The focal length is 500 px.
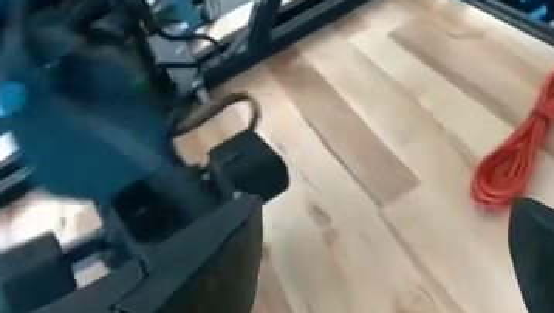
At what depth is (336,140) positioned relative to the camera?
473 mm

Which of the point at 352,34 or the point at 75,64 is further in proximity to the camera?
the point at 352,34

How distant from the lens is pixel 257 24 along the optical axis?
0.620m

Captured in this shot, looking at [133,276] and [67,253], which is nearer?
[133,276]

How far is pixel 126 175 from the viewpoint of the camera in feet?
0.823

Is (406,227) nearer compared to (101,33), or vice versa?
(101,33)

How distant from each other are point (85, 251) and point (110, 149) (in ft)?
0.414

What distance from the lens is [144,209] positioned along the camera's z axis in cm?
28.7

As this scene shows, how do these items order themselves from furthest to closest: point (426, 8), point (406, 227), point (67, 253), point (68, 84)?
point (426, 8)
point (406, 227)
point (67, 253)
point (68, 84)

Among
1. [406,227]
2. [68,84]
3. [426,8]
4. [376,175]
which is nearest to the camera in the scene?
[68,84]

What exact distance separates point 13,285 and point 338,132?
0.934 feet

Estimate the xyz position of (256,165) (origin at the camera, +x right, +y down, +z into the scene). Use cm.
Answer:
(-1.3, 0.6, 36.0)

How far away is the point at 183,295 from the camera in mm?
68

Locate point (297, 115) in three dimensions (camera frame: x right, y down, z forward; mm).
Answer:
(23, -43, 529)

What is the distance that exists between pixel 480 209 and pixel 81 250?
0.272 m

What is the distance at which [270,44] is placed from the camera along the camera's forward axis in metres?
0.637

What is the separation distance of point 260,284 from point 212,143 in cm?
20.7

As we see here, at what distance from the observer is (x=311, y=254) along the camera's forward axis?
38.9cm

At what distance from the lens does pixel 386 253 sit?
0.360 metres

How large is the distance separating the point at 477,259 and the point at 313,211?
5.64 inches

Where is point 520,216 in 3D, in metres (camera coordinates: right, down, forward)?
(0.049, 0.012, 0.095)

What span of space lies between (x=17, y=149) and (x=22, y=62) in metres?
0.038

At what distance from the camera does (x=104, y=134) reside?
242mm
